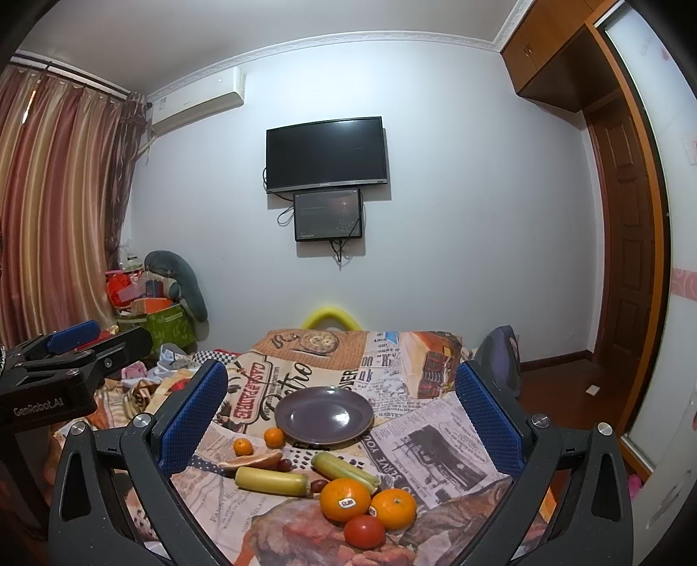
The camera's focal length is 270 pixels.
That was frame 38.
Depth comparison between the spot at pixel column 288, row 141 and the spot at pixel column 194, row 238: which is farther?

spot at pixel column 194, row 238

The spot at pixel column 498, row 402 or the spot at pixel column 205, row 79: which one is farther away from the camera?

spot at pixel column 205, row 79

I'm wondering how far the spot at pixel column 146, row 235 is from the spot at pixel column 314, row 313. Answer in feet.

5.0

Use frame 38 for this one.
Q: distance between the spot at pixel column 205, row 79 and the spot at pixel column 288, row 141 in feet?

3.1

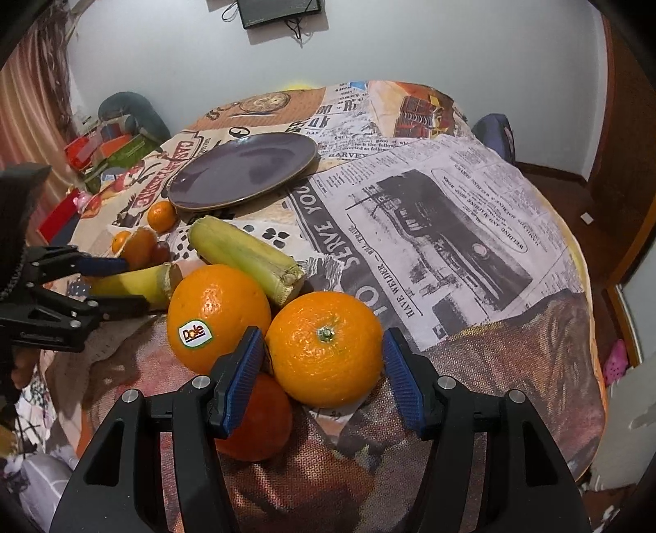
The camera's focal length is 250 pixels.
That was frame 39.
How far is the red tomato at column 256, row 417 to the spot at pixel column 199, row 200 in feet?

0.8

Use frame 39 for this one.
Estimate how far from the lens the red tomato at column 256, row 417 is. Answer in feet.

0.3

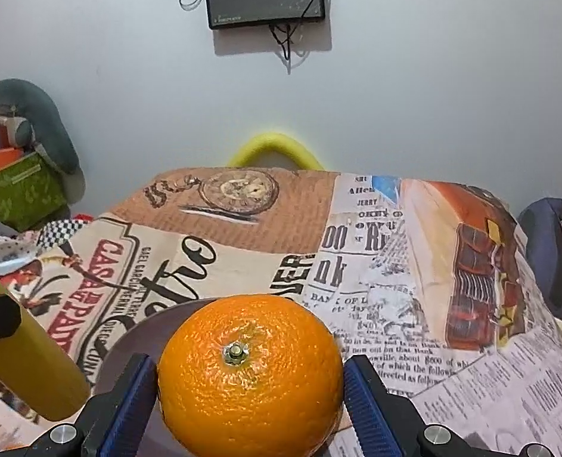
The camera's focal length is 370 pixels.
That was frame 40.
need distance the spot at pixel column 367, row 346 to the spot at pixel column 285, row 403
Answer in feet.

0.8

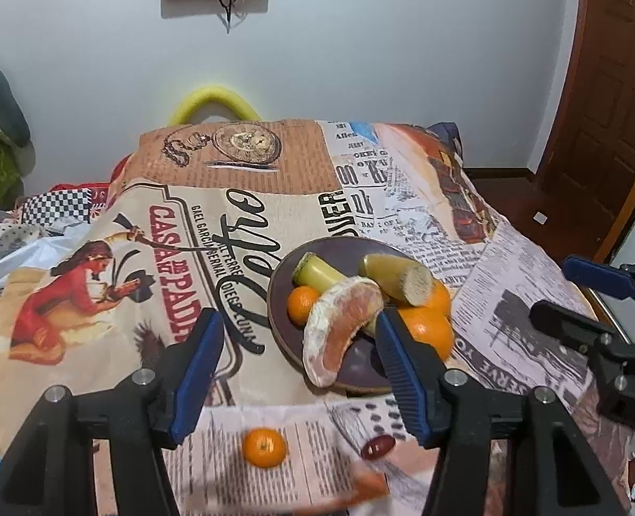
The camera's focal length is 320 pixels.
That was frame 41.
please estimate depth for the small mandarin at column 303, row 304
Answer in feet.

0.9

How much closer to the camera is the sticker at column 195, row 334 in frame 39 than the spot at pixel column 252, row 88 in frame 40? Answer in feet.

3.8

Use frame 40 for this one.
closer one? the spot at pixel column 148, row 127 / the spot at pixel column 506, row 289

spot at pixel column 506, row 289

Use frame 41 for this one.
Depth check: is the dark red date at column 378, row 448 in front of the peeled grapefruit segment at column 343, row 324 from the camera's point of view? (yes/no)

Yes

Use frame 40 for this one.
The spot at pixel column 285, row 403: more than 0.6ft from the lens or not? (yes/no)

No

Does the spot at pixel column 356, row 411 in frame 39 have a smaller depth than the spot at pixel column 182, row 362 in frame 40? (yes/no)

No

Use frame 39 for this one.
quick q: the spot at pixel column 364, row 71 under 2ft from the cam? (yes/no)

No

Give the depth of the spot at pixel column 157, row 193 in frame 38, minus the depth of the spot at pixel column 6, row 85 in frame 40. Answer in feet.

1.5

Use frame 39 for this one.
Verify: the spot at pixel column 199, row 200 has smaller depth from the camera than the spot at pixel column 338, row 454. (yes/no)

No

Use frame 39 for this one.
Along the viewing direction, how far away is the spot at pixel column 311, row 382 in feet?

0.4

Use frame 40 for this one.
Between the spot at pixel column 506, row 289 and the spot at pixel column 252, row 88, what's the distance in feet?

3.6

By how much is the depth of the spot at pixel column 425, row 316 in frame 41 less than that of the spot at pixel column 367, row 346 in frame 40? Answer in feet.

0.2

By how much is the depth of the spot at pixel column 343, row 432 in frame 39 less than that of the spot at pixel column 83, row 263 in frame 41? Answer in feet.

0.6

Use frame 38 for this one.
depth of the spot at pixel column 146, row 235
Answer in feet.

5.6

